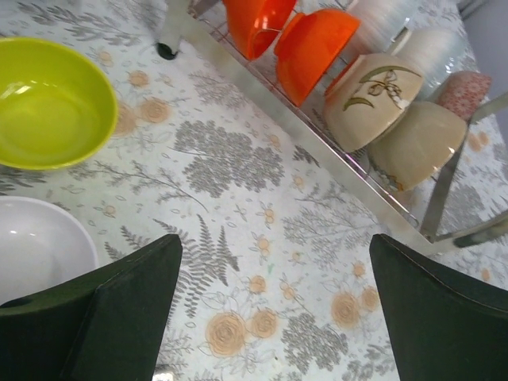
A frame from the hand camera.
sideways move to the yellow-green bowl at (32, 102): left 21.7 cm
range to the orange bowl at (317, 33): 32.2 cm
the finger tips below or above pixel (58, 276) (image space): above
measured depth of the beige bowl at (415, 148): 33.7 cm
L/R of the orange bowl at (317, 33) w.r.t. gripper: right
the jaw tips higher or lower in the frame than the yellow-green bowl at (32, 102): lower
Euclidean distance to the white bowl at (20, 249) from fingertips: 23.0 cm
